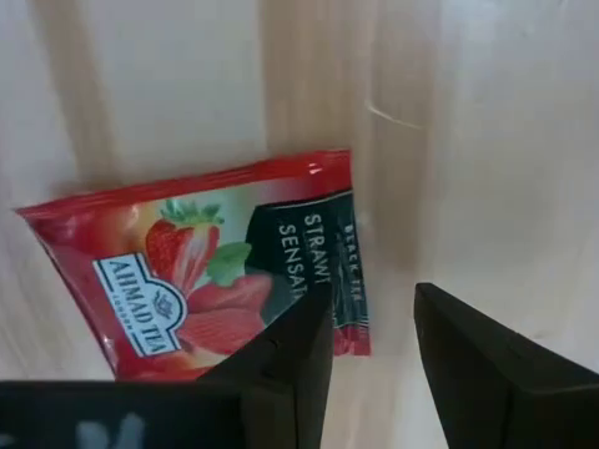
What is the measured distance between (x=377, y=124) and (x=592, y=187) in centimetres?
6.2

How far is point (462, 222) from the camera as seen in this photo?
0.11 meters

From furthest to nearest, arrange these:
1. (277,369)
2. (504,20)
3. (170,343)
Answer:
(170,343) > (504,20) > (277,369)

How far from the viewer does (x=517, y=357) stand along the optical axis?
2.45 inches

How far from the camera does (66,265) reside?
0.340ft

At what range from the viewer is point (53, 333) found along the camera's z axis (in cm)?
12.0

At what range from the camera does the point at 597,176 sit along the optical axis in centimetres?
10.0

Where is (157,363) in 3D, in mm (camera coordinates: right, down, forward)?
(-40, 40, 120)

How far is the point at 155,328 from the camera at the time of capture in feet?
0.37

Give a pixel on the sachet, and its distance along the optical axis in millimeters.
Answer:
(216,293), 109 millimeters

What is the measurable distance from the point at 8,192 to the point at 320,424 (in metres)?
0.09

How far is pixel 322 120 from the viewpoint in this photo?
0.09 m

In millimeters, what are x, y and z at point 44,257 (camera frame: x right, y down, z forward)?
(-64, 8, 108)

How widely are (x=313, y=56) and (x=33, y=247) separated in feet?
0.27

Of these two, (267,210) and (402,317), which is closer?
(267,210)

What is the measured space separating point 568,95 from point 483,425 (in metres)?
0.08

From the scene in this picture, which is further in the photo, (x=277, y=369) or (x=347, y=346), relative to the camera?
(x=347, y=346)

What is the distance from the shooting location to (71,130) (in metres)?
0.09
